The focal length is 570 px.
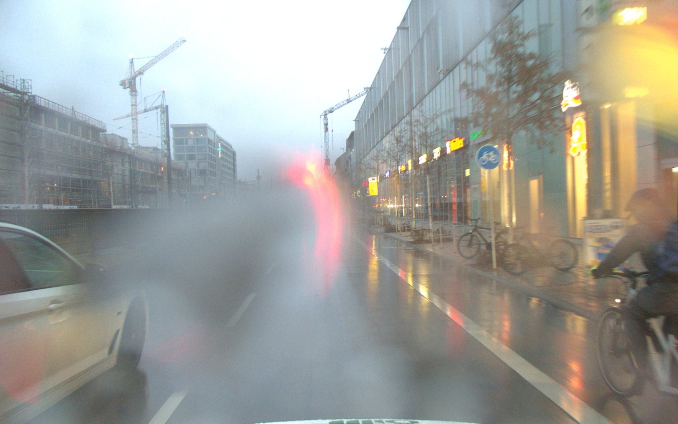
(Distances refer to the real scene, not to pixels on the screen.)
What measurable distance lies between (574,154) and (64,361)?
8.10 meters

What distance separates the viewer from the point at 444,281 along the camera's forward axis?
14.0 metres

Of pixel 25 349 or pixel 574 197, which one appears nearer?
pixel 25 349

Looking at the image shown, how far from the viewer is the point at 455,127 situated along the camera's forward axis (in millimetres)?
14033

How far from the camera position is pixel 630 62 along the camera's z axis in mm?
9119

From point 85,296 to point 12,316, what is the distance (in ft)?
3.41

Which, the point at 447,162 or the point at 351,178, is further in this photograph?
the point at 351,178

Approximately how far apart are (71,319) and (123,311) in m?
0.82

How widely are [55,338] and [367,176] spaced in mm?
38945

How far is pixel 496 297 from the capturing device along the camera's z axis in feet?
45.3

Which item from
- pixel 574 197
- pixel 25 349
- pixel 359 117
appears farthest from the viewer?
pixel 359 117

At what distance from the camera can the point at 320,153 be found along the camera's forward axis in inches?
1668

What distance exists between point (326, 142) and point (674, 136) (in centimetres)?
3035

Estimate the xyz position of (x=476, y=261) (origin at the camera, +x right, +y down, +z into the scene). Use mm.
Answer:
(3516, 1337, 15220)

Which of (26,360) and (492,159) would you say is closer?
(26,360)

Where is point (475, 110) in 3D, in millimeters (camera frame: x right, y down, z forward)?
(3577, -2547, 15529)

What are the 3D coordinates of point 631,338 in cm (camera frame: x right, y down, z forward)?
(234, 101, 465)

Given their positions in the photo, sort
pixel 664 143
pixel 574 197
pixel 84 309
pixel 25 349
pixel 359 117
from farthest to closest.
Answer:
1. pixel 359 117
2. pixel 664 143
3. pixel 574 197
4. pixel 84 309
5. pixel 25 349

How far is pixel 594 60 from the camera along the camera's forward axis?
912 cm

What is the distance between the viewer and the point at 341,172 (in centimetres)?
4252

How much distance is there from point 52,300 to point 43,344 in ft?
1.06

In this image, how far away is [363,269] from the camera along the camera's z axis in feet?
139

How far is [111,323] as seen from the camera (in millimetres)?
4767
